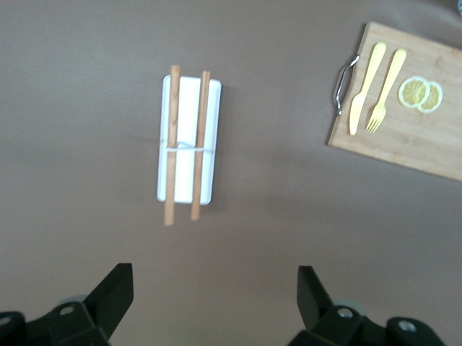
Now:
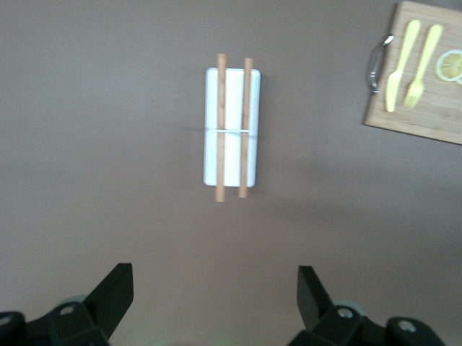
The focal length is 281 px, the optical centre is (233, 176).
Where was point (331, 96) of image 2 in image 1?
[295, 113]
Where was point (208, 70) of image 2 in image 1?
[165, 77]
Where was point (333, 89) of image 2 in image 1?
[297, 107]
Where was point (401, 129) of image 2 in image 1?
[362, 151]
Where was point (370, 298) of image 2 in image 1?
hidden
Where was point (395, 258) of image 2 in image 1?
[350, 278]
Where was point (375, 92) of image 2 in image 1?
[339, 113]
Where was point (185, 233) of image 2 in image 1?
[135, 249]
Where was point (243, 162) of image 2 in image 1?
[197, 181]
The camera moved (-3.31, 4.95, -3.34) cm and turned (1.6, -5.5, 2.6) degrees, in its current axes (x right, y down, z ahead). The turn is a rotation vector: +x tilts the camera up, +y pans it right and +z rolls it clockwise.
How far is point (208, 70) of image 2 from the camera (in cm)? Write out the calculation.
Same point in image 1: (165, 77)
Lens distortion: small
Without the rotation = (165, 77) rotated by (-1.6, 5.5, -2.6) degrees = (189, 90)
Disparity in y = 90 - 70 = 20 px
Pixels from centre = 90 - 176 = -86 px
Depth = (focal length * move down - pixels from centre * move ahead) / disparity = (281 * 4.95 - (-86) * (-3.34)) / 20 = (1390.95 - 287.24) / 20 = 1103.71 / 20 = 55.2 cm
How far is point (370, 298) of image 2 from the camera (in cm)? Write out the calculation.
Same point in image 1: hidden, so can't triangulate
Depth ~ 65.1 cm
